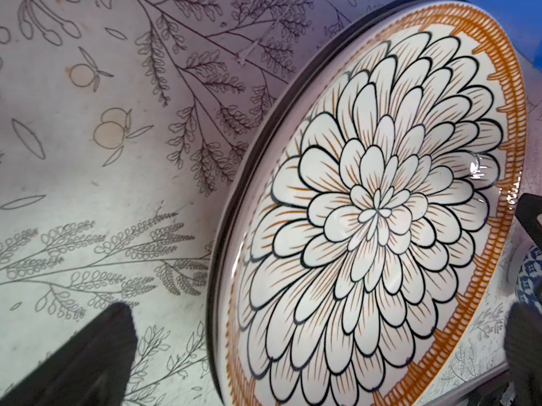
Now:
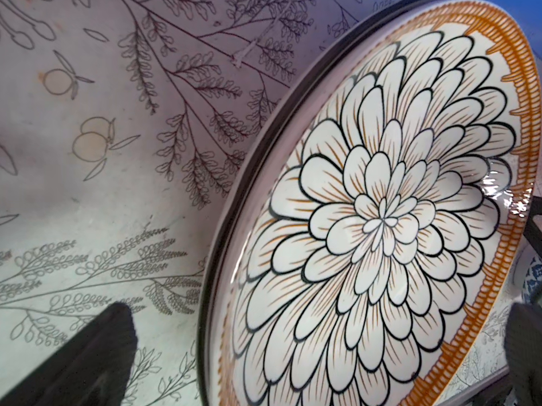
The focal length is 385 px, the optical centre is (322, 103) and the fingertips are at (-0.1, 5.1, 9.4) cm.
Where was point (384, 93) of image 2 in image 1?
[377, 89]
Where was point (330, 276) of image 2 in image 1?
[328, 262]
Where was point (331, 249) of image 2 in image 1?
[328, 237]
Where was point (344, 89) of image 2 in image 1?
[339, 84]
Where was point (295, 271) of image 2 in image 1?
[295, 256]
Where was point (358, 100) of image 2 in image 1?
[353, 96]
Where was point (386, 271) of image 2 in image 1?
[381, 260]
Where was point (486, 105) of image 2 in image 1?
[474, 103]
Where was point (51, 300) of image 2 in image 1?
[72, 276]
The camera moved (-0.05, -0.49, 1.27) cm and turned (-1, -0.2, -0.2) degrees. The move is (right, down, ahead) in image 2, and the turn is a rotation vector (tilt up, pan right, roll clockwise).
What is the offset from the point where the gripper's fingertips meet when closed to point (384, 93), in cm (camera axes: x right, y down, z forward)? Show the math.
Match in image 1: (377, 89)
Lens distortion: small, but non-square pixels can throw off triangulation
Estimated depth ≈ 17.1 cm
Right of the camera = (x − centre x) × depth ÷ focal length = (384 − 322) × 17.1 ÷ 385 = 2.8 cm
Down from the camera = (y − centre y) × depth ÷ focal length = (93 − 103) × 17.1 ÷ 385 = -0.4 cm
From the fingertips = (right, down, depth) − fingertips = (2.8, -0.4, 17.1) − (-0.1, 5.1, 9.4) = (2.9, -5.5, 7.7) cm
Between the fingers? no
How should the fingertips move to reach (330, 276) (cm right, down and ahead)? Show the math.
Match in image 1: (328, 262)
Lens distortion: small
With the camera's turn undone = (328, 262) rotated by (1, 0.2, 0.2) degrees = (329, 254)
Parallax in y = 254 − 276 = -22 px
Pixels from centre = 254 − 103 = 151 px
Depth = (focal length × move down − pixels from centre × move ahead) ÷ parallax = (385 × (-0.49) − 151 × 1.27) ÷ (-22) = (-188.65 − 191.77) ÷ (-22) = -380.42 ÷ (-22) = 17.3 cm
Right of the camera ≈ 0.4 cm
Down from the camera ≈ 7.3 cm
From the fingertips = (right, down, depth) − fingertips = (0.4, 7.3, 17.3) − (-0.1, 5.1, 9.4) = (0.5, 2.2, 7.9) cm
Between the fingers? no
